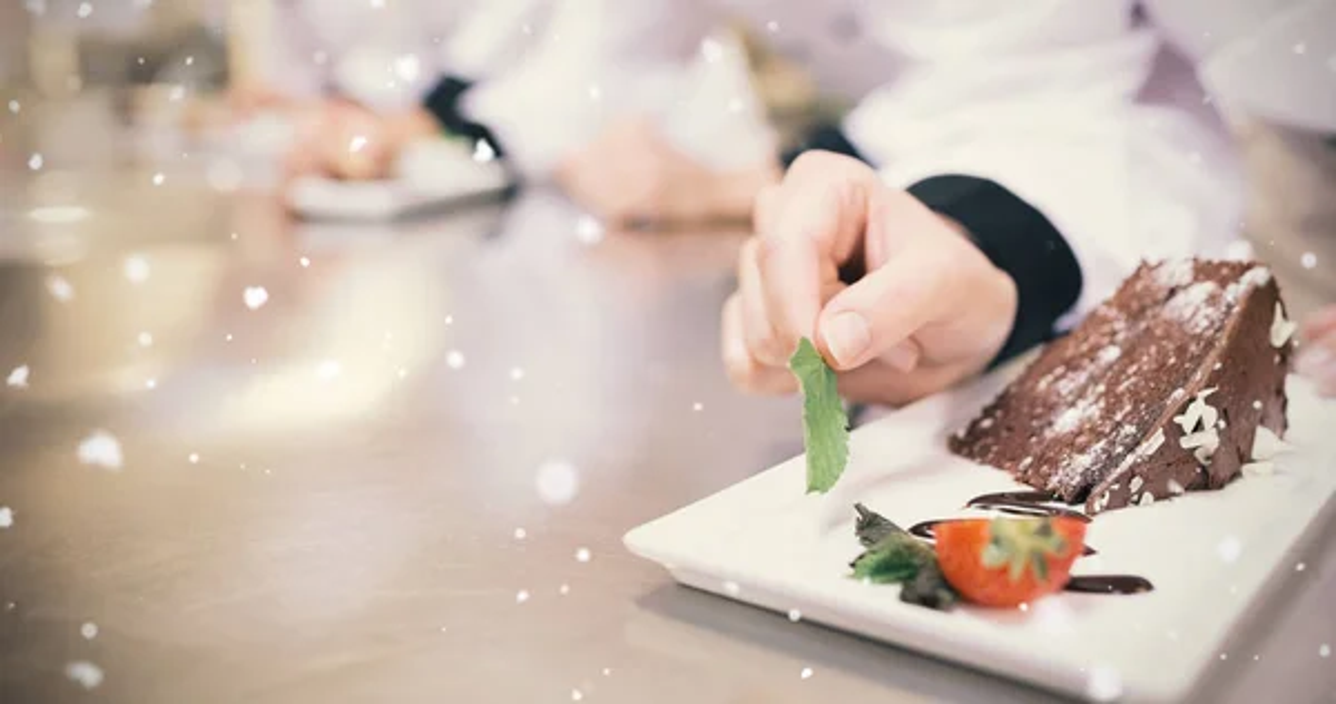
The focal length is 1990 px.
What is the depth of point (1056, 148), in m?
0.78
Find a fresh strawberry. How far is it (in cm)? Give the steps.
Pixel: (1007, 558)
Endpoints: (938, 562), (1081, 551)
Size in the image = sqrt((1081 - 938)^2 + (562 - 551)^2) = 143 px
Physical size ≈ 3.6 cm
Depth = focal length * physical size / size in the image = 1990 * 3.6 / 143 = 50.1 cm
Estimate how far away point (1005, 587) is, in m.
0.50
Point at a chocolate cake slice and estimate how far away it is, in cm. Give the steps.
Pixel: (1147, 390)
Endpoints: (996, 466), (1285, 315)
Size in the image = sqrt((1285 - 996)^2 + (466 - 315)^2) = 326 px
Physical size ≈ 10.1 cm
Depth = focal length * physical size / size in the image = 1990 * 10.1 / 326 = 61.7 cm
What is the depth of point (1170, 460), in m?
0.58
